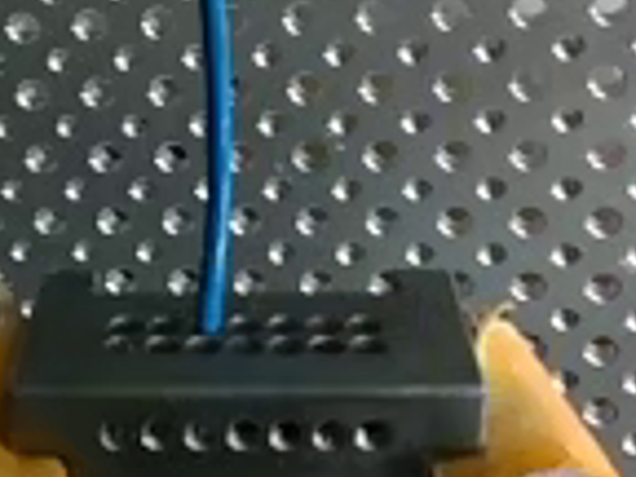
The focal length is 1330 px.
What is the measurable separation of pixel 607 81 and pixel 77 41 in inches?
5.74

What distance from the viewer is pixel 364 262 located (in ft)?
1.269

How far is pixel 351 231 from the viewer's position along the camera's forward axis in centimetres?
38.3

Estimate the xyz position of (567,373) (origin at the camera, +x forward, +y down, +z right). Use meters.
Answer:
(0.398, 0.039, 0.073)

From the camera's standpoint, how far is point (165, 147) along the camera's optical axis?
38.3cm

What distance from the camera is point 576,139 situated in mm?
363

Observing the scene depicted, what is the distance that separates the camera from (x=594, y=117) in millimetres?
360

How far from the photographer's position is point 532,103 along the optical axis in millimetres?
361

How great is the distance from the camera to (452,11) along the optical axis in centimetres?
35.6

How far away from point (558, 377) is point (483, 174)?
67mm

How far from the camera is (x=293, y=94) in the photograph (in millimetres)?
370

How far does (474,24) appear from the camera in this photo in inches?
13.93

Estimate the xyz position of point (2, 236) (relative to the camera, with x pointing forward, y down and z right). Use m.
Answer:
(0.399, -0.001, -0.096)

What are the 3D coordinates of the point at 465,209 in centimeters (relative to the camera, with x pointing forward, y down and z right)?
(37.6, -0.8, 4.1)
